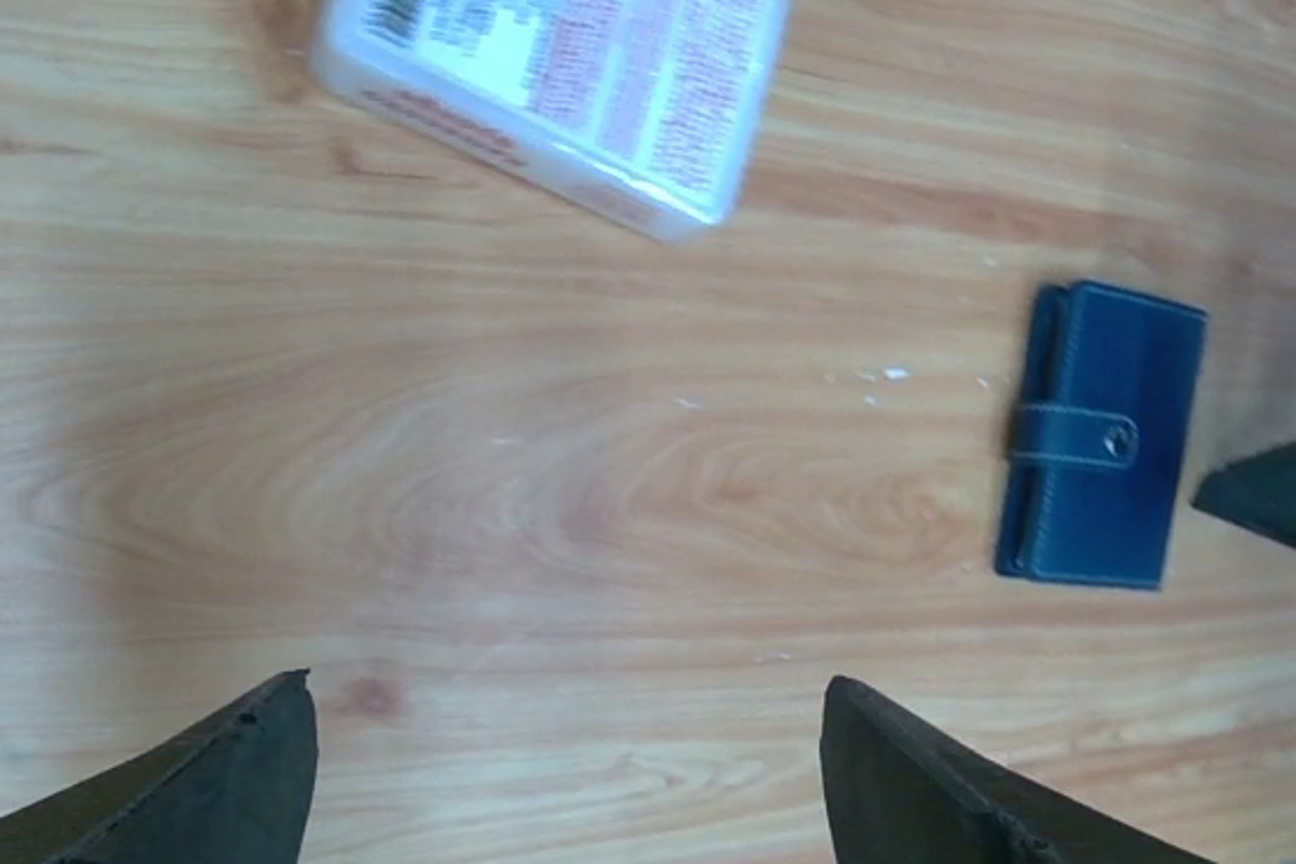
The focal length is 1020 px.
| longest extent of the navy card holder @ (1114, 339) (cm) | 10.3 |
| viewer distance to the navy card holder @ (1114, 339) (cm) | 34.8 |
